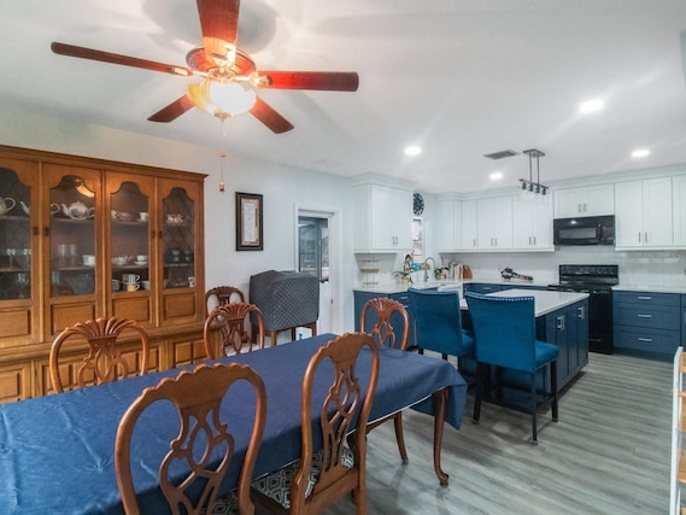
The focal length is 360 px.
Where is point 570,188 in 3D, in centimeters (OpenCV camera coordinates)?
(344, -104, 561)

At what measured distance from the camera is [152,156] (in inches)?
131

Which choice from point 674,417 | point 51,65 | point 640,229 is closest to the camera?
point 674,417

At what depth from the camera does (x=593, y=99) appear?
2608mm

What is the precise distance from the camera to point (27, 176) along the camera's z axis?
2453 mm

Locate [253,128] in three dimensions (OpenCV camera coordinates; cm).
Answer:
(-77, -111, 310)

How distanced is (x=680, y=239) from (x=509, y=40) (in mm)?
4565

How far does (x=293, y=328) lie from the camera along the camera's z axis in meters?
3.85

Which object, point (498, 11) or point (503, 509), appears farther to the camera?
point (503, 509)

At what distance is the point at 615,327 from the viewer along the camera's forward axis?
5002mm

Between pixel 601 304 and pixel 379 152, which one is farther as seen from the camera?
pixel 601 304

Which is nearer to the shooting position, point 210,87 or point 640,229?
point 210,87

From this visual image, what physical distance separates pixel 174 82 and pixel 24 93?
1.06 metres

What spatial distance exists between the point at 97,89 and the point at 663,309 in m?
6.31

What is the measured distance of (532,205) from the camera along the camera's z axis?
5.98 meters

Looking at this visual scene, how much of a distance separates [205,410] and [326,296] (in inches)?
154

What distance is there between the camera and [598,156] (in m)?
4.21

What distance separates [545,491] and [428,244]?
15.8 ft

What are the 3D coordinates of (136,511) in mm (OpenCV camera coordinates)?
(-547, 673, 946)

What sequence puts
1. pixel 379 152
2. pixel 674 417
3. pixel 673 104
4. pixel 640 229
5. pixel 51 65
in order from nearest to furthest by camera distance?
pixel 674 417, pixel 51 65, pixel 673 104, pixel 379 152, pixel 640 229

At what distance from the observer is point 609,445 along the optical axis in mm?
2684

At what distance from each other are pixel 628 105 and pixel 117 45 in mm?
3360

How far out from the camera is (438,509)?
6.67ft
